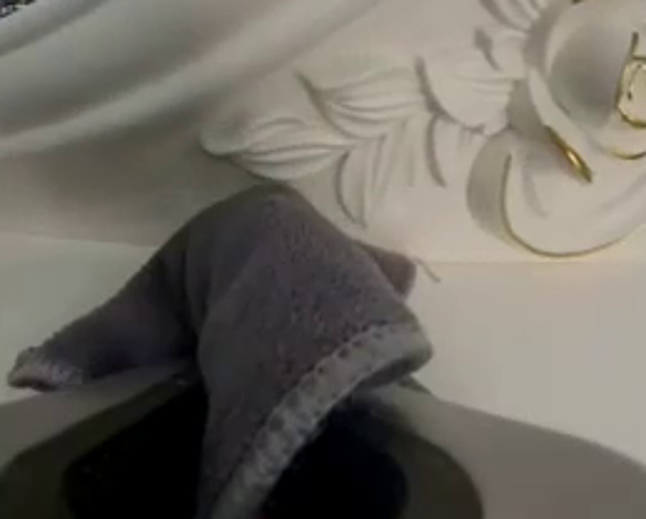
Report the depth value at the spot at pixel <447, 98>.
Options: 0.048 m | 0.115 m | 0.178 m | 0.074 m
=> 0.115 m
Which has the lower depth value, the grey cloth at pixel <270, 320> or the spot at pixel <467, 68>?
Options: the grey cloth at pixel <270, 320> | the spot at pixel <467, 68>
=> the grey cloth at pixel <270, 320>
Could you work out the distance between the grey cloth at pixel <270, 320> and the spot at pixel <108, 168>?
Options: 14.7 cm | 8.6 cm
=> 8.6 cm
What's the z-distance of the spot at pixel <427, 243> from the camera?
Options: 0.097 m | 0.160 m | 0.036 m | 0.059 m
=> 0.160 m
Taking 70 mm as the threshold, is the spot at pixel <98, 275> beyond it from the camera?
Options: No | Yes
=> Yes
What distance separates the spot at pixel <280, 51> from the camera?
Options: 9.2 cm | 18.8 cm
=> 9.2 cm
